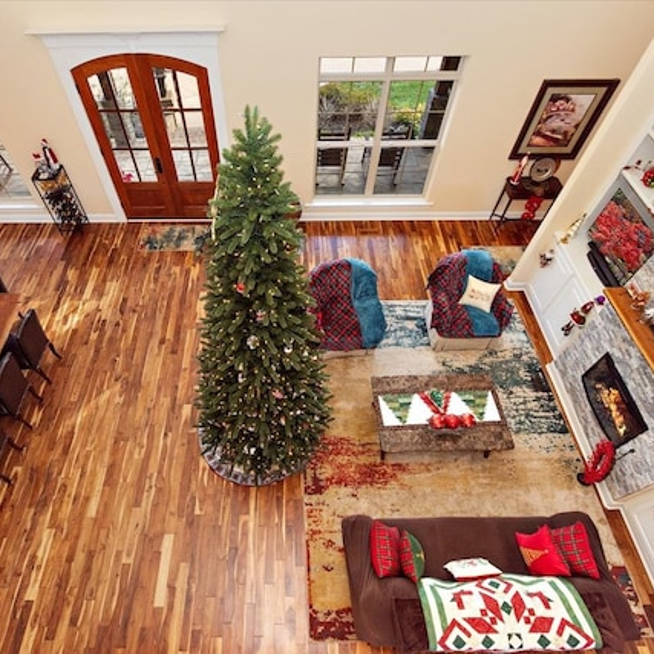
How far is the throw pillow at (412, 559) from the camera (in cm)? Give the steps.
Opposite edges: (412, 534), (412, 582)
Real span ≈ 33.1 cm
Span in the image = 582 - 534 = 48 px
Focal length ≈ 460 px
Distance = focal length · real span / span in the image = 460 · 33.1 / 48 = 317.2 cm
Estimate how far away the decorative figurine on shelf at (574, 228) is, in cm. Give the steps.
Opposite edges: (584, 213), (562, 243)
Real span ≈ 37.0 cm
Span in the image = √((584 - 562)² + (243 - 213)²) = 37 px
Distance = focal length · real span / span in the image = 460 · 37.0 / 37 = 460.0 cm
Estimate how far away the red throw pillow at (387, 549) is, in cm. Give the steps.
Opposite edges: (381, 521), (382, 578)
Real span ≈ 40.3 cm
Span in the image = √((382 - 381)² + (578 - 521)²) = 57 px
Distance = focal length · real span / span in the image = 460 · 40.3 / 57 = 325.2 cm
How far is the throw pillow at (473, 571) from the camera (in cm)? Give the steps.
Opposite edges: (444, 565), (502, 573)
Real span ≈ 40.8 cm
Span in the image = √((502 - 444)² + (573 - 565)²) = 59 px
Distance = focal length · real span / span in the image = 460 · 40.8 / 59 = 318.1 cm
